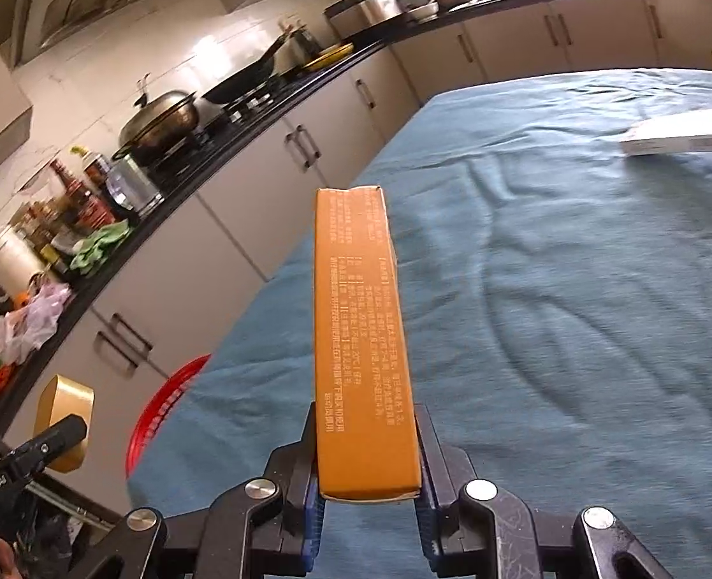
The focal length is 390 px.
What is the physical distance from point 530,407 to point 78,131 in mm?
1542

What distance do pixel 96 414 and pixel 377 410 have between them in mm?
936

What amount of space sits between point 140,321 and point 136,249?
0.17 meters

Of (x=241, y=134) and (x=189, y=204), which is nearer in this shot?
(x=189, y=204)

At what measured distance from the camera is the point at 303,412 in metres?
0.24

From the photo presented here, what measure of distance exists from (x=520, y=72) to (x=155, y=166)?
1.39 meters

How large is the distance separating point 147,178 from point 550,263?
0.96 m

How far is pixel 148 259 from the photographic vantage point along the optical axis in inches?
33.20

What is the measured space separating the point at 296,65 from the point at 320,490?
2.01 m

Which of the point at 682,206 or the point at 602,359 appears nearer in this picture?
the point at 602,359

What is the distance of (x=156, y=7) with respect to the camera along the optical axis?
3.898 feet

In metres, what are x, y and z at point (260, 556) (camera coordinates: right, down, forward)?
(-0.019, 0.050, 0.060)

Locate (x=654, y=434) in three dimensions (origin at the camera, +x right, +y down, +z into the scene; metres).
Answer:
(0.135, 0.063, 0.130)

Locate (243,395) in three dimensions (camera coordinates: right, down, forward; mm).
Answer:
(-86, 80, 282)

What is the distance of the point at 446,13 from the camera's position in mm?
1313

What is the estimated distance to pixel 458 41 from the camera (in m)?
1.32

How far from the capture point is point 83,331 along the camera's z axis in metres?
0.72

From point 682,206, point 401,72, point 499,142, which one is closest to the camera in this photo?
point 682,206

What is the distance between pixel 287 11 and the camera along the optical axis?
1703 mm

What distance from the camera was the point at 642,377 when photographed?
15.2cm

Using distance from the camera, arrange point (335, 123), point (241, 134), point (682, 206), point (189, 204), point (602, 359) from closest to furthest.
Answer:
point (602, 359), point (682, 206), point (189, 204), point (241, 134), point (335, 123)

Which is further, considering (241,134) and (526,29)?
(526,29)

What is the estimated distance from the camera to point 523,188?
0.31m
